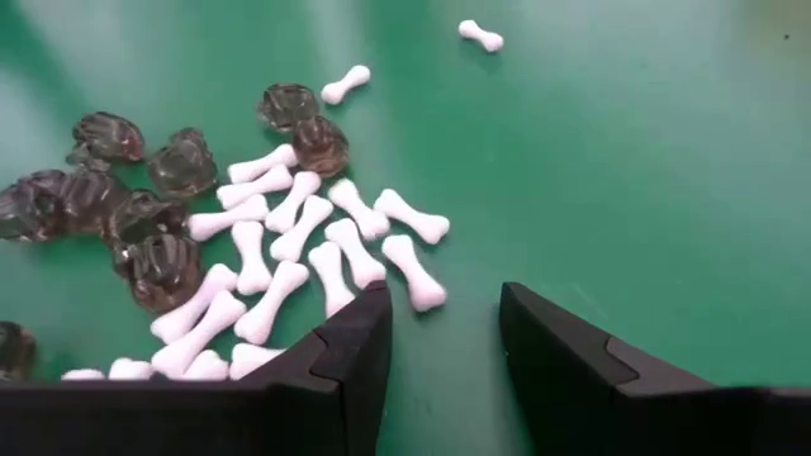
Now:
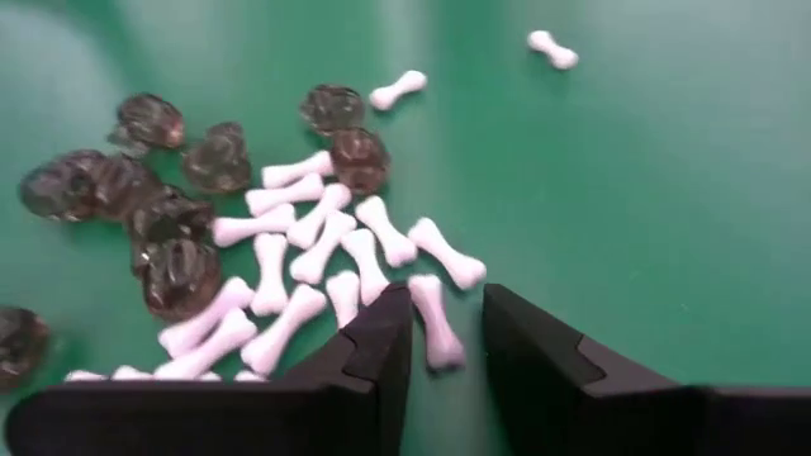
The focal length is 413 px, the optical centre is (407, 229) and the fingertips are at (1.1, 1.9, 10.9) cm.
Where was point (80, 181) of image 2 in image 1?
[45, 199]
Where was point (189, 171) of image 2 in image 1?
[156, 177]
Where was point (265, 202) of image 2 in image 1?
[236, 195]
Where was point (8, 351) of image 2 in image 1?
[1, 361]
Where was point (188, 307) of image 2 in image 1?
[175, 295]
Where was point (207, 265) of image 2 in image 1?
[189, 255]
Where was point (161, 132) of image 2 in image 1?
[121, 146]
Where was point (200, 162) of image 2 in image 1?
[166, 167]
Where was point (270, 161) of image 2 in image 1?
[234, 160]
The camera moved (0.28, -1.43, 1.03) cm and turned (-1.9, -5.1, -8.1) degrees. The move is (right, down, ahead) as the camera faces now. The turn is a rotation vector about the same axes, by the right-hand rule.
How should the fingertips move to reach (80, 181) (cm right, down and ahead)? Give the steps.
Match in image 1: (45, 199)
Lens distortion: small
Without the rotation = (45, 199) rotated by (1.9, 5.1, 8.1) degrees = (112, 143)
Disparity in y = 143 − 181 = -38 px
Pixels from centre = 143 − 229 = -86 px
Depth = (focal length × move down − pixels from centre × move ahead) / disparity = (413 × (-1.43) − (-86) × 1.03) / (-38) = (-590.59 − (-88.58)) / (-38) = -502.01 / (-38) = 13.2 cm
Right of the camera ≈ -10.6 cm
Down from the camera ≈ -1.5 cm
From the fingertips = (right, down, depth) − fingertips = (-10.6, -1.5, 13.2) − (1.1, 1.9, 10.9) = (-11.7, -3.4, 2.3) cm
Between the fingers? no
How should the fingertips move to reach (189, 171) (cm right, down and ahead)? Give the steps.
Match in image 1: (156, 177)
Lens distortion: small
Without the rotation = (156, 177) rotated by (1.9, 5.1, 8.1) degrees = (213, 135)
Disparity in y = 135 − 171 = -36 px
Pixels from centre = 135 − 229 = -94 px
Depth = (focal length × move down − pixels from centre × move ahead) / disparity = (413 × (-1.43) − (-94) × 1.03) / (-36) = (-590.59 − (-96.82)) / (-36) = -493.77 / (-36) = 13.7 cm
Right of the camera = (x − centre x) × depth / focal length = (189 − 407) × 13.7 / 413 = -7.2 cm
Down from the camera = (y − centre y) × depth / focal length = (171 − 229) × 13.7 / 413 = -1.9 cm
From the fingertips = (right, down, depth) − fingertips = (-7.2, -1.9, 13.7) − (1.1, 1.9, 10.9) = (-8.3, -3.8, 2.8) cm
Between the fingers? no
